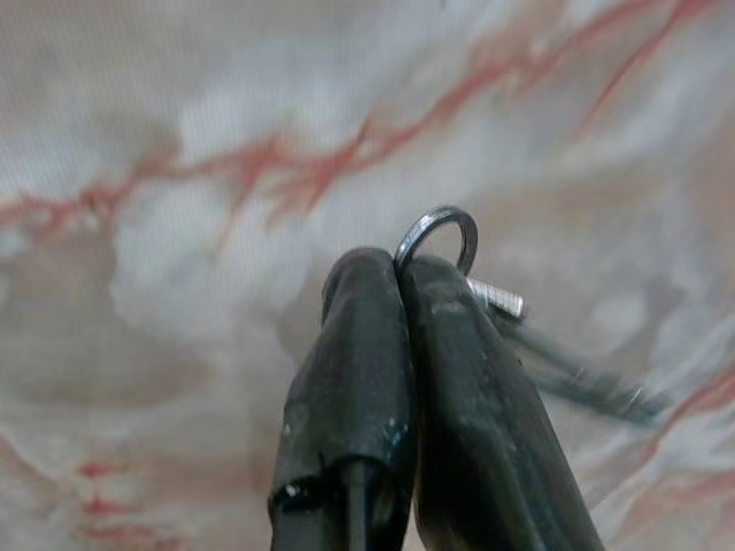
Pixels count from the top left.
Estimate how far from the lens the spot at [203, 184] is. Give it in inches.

5.0 in

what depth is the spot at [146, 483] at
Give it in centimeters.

18.5 cm

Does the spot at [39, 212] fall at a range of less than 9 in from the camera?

Yep

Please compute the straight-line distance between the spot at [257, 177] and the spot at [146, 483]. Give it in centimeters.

13.7 cm

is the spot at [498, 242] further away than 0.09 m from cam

Yep

